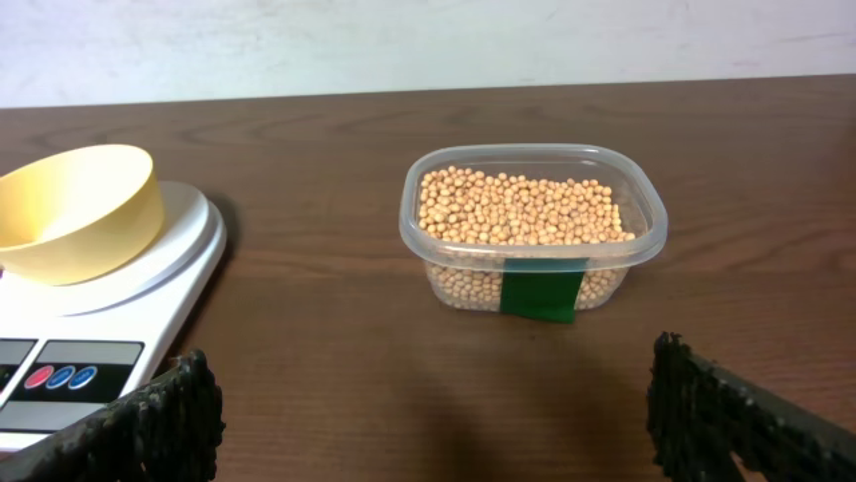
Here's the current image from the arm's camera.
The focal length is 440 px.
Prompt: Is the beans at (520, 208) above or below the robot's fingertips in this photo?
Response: above

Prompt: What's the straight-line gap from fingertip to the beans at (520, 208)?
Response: 0.220 metres

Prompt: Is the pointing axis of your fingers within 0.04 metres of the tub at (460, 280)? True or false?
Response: false

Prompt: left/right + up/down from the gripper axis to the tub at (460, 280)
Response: right: 0.022 metres and down: 0.065 metres

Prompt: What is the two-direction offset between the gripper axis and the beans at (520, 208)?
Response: right: 0.065 metres and down: 0.033 metres

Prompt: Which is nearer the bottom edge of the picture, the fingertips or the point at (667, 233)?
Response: the fingertips

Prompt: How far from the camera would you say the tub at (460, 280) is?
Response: 0.271 metres

